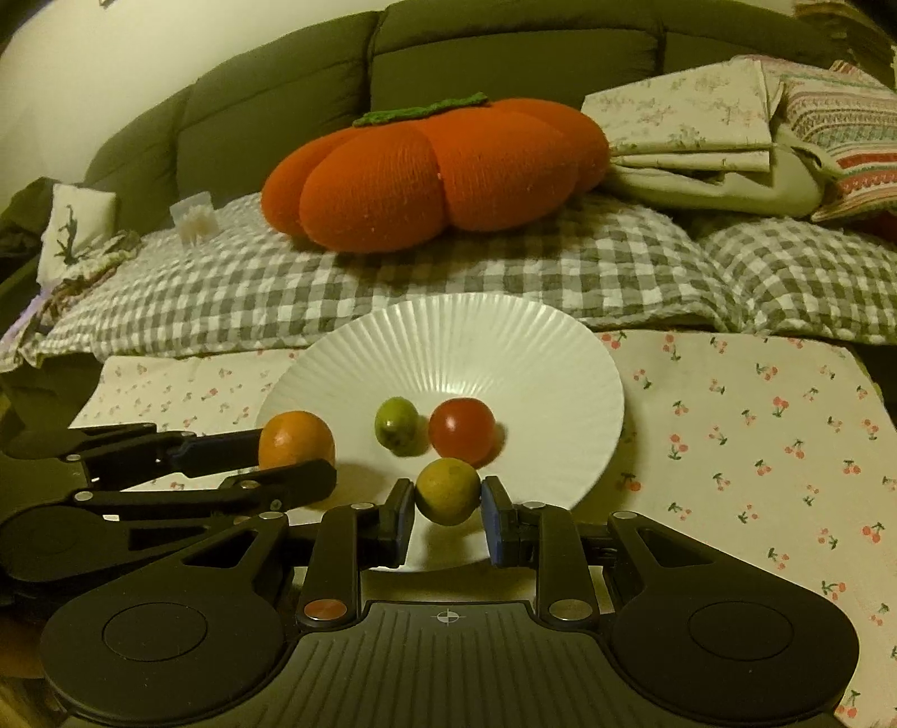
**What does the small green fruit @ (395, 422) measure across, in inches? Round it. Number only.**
1

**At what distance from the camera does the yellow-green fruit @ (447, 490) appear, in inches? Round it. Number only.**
5

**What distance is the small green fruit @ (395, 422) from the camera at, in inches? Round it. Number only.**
9

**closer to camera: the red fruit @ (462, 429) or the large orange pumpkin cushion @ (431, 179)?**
red fruit

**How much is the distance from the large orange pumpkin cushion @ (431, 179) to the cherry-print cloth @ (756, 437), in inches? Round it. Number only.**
11

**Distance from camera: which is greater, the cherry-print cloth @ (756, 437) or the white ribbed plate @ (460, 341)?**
white ribbed plate

